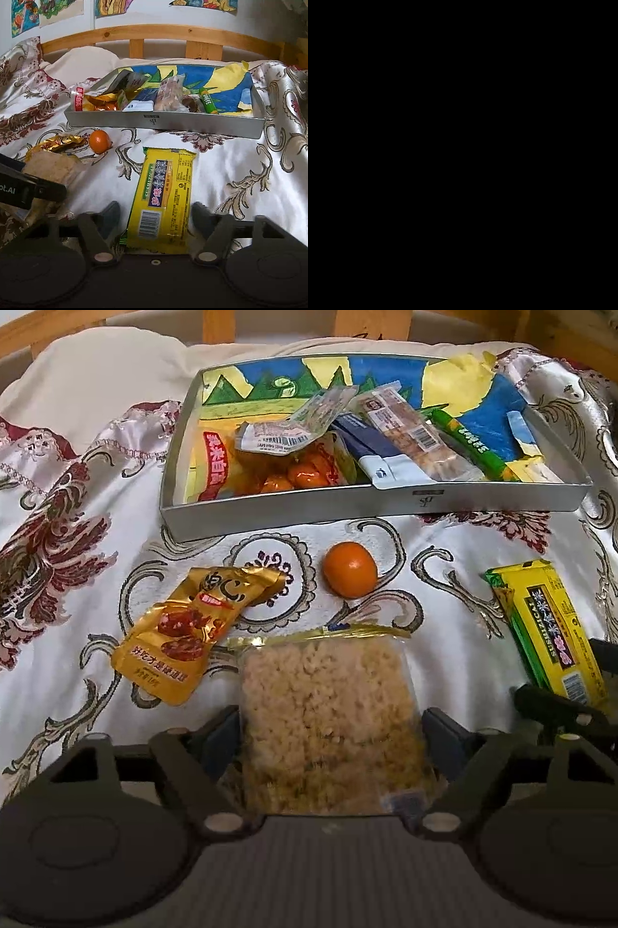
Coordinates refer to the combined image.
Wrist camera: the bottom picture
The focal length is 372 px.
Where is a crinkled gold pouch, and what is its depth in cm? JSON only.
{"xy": [190, 628], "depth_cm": 19.6}
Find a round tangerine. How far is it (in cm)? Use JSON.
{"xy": [349, 569], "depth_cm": 20.9}
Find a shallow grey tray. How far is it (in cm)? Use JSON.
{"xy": [381, 503], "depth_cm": 24.9}
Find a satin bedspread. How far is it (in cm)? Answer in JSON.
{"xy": [55, 488], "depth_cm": 21.5}
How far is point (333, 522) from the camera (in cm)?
25.5
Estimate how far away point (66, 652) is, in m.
0.176
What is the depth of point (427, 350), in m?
0.388
